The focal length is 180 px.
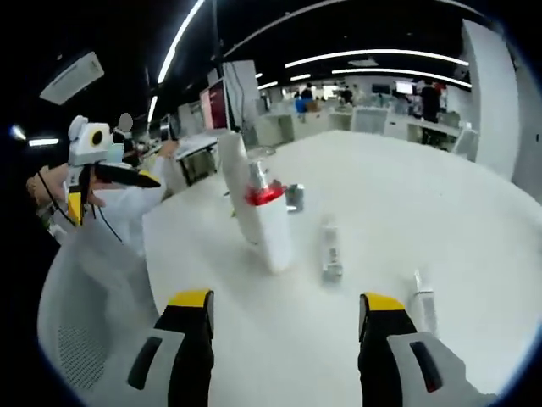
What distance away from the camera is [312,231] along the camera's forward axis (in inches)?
12.11

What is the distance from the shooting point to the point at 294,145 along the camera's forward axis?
0.82 metres

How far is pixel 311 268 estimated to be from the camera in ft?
0.79

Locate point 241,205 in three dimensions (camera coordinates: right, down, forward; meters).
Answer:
(-0.050, -0.007, 0.225)

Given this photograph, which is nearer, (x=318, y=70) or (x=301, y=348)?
(x=301, y=348)

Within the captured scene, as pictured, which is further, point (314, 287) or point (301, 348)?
point (314, 287)

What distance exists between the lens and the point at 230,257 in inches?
11.14

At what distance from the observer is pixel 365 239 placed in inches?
10.55

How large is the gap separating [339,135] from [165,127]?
52.66 inches

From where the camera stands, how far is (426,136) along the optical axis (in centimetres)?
187.8

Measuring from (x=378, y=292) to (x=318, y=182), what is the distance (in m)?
0.32

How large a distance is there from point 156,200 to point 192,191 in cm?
24.5

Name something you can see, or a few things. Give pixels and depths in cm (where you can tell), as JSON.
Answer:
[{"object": "mesh chair", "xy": [84, 322]}, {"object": "white tube", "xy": [258, 210], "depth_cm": 17.9}]

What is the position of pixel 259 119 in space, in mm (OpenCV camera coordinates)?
(-461, -1936, 3441)

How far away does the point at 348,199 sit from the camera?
0.37 m

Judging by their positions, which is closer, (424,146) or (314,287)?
(314,287)

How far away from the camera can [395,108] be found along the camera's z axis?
9.275 ft

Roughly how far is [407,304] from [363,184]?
32.2 centimetres
